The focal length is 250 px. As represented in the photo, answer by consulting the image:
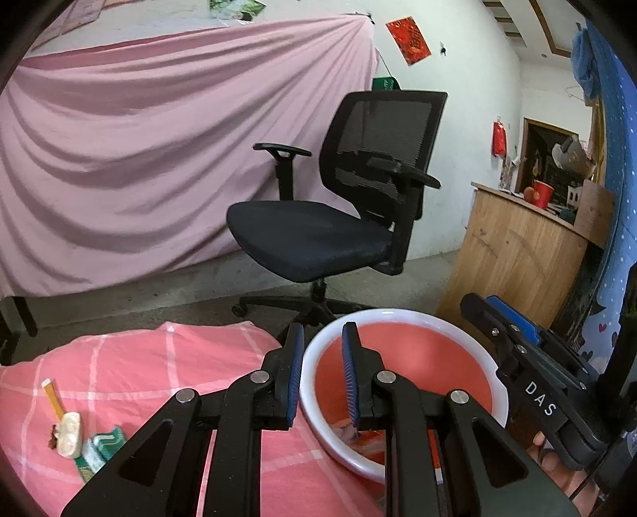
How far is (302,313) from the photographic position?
84.3cm

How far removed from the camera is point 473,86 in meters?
1.368

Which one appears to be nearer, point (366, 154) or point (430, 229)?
point (366, 154)

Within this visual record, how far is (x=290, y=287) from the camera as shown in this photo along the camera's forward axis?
1.266 m

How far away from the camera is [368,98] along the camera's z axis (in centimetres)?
73.3

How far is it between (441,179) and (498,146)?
3.771ft

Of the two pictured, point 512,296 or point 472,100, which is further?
point 472,100

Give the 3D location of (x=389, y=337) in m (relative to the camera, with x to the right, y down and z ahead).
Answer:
(0.113, 0.111, 0.374)

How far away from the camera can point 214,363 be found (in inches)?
9.16

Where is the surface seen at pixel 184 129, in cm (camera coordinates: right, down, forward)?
(-47.4, -48.8, 65.9)

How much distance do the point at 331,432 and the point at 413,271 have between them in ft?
5.255

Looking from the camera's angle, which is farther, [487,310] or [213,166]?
[213,166]

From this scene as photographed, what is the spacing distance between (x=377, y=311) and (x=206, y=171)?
2.562 ft

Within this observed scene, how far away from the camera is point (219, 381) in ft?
0.699

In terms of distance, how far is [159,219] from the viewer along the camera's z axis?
29.23 inches

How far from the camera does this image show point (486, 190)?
56.9cm

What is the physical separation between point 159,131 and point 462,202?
2294 mm

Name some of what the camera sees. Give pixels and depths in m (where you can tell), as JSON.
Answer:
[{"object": "black office chair", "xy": [319, 235], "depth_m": 0.573}, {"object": "wooden counter", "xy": [518, 255], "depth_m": 0.522}, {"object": "green packet", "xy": [100, 446]}, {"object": "pink checked cloth", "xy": [139, 366], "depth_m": 0.197}, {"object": "pink sheet", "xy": [139, 159], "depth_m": 0.611}, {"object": "yellow strip", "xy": [52, 397]}]
